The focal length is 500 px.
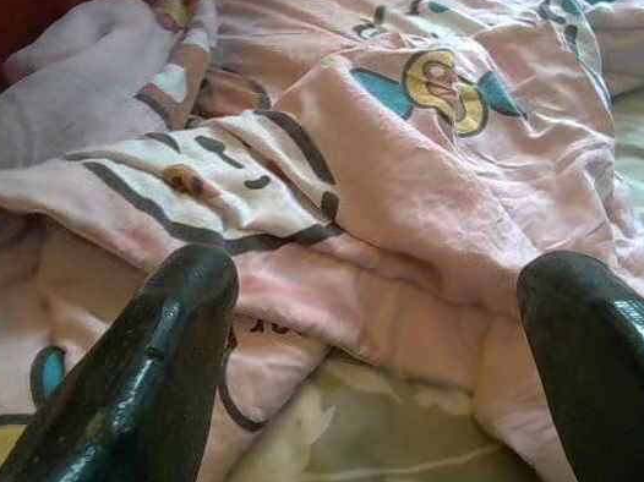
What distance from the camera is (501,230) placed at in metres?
0.258

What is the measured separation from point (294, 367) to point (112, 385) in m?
0.187

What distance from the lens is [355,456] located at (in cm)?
23.5

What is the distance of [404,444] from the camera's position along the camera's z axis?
23.8 cm

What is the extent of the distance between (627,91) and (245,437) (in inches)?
19.94

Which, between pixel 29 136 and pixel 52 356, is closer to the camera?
pixel 52 356

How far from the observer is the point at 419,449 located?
236mm

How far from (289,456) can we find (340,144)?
183 millimetres

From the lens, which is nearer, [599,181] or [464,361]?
[464,361]

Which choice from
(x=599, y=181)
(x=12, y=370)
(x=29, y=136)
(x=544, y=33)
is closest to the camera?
(x=12, y=370)

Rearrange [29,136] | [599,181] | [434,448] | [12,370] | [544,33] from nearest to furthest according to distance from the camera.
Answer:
1. [12,370]
2. [434,448]
3. [29,136]
4. [599,181]
5. [544,33]

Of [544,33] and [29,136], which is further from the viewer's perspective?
[544,33]

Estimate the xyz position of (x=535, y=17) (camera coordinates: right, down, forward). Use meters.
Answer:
(0.187, -0.197, 0.425)

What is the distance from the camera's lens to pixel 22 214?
220 mm

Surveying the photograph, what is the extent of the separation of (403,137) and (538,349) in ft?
0.733

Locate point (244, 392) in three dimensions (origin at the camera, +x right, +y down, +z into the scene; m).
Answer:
(-0.036, 0.070, 0.227)

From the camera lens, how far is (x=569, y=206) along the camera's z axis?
1.046ft

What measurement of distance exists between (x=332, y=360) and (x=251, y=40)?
1.139ft

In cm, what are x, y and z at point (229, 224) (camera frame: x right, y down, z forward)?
(-4.9, -0.8, 25.9)

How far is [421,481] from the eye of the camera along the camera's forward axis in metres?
0.231

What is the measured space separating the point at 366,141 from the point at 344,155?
0.053ft

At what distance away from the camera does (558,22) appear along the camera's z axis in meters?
0.410

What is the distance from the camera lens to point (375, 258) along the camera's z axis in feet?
0.891
